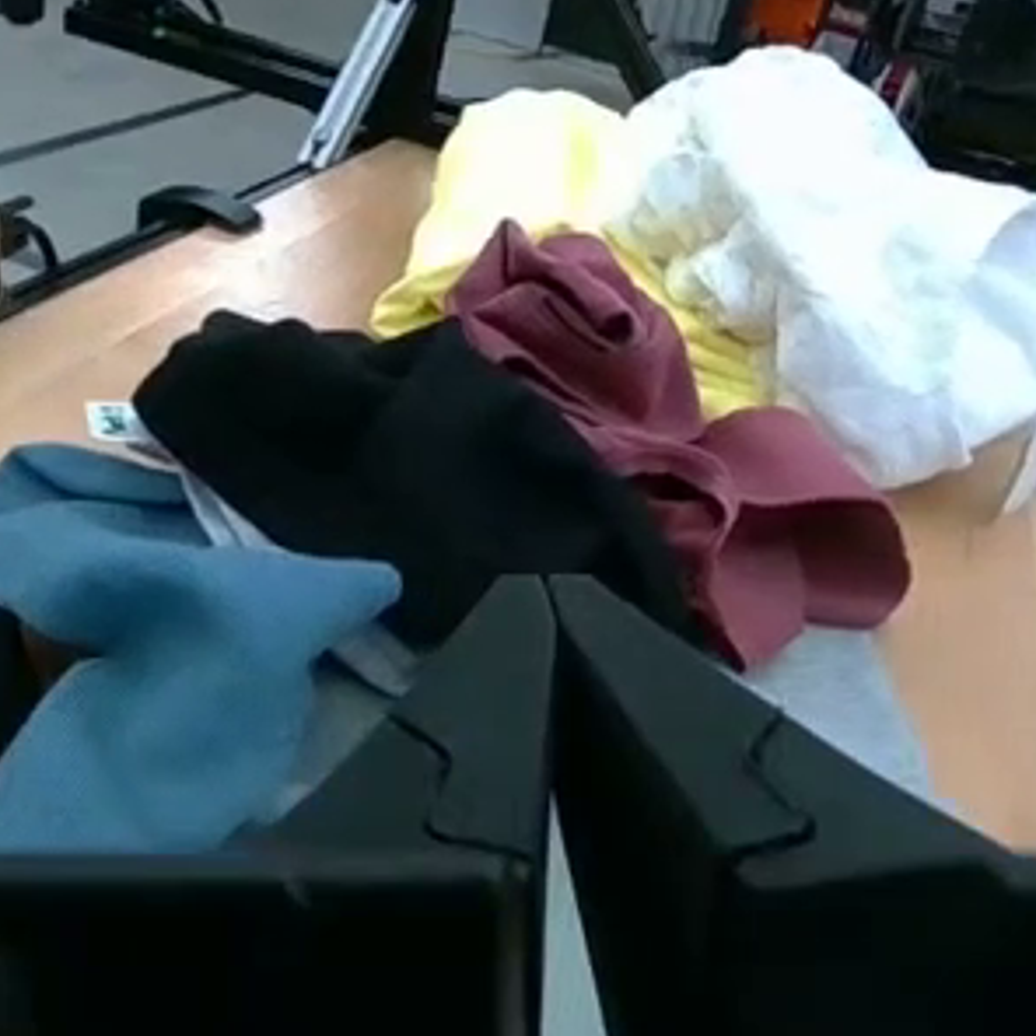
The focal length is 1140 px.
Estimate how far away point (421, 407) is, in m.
0.305
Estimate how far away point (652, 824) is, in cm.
7.0
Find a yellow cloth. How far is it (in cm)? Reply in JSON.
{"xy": [519, 159], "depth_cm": 58.7}
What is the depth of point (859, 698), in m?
0.357
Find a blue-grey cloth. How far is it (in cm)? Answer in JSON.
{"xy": [148, 764], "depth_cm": 23.9}
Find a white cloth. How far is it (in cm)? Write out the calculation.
Location: (862, 260)
Edges: (775, 366), (945, 175)
Size in pixels = sqrt((945 - 775)^2 + (366 - 175)^2) = 256 px
Real size ≈ 10.7 cm
Distance = focal length * real size / size in pixels = 1140 * 10.7 / 256 = 47.6 cm
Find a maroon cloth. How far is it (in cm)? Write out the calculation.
Location: (785, 537)
Edges: (514, 224), (844, 624)
Size in pixels = sqrt((844 - 514)^2 + (624 - 224)^2) = 519 px
Real size ≈ 17.7 cm
Distance = focal length * real size / size in pixels = 1140 * 17.7 / 519 = 38.9 cm
